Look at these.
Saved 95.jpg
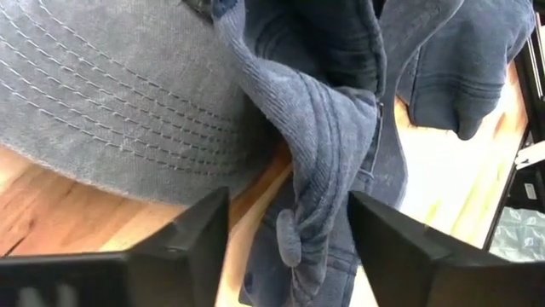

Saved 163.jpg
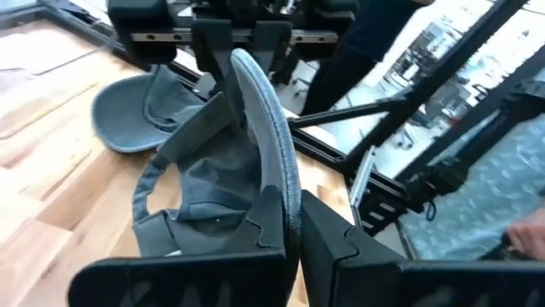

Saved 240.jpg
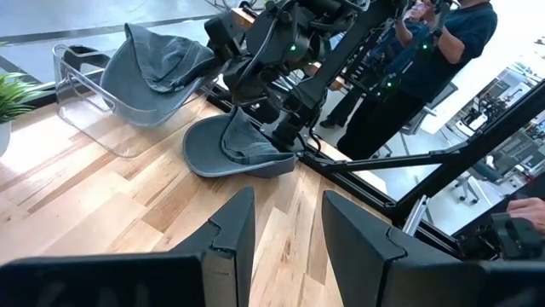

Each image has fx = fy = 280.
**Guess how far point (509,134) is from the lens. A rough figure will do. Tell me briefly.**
Measured from the camera, point (509,134) is 0.56 m away.

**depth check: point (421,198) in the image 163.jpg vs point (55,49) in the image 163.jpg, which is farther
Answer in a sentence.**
Of point (421,198) in the image 163.jpg and point (55,49) in the image 163.jpg, the more distant from the viewpoint is point (421,198) in the image 163.jpg.

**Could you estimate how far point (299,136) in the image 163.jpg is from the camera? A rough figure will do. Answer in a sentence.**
Point (299,136) in the image 163.jpg appears at a camera distance of 0.73 m.

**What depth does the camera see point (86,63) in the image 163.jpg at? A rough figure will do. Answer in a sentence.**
Point (86,63) in the image 163.jpg is at a depth of 0.50 m.

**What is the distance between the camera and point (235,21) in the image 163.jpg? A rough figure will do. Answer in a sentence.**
The distance between the lens and point (235,21) in the image 163.jpg is 0.22 m.

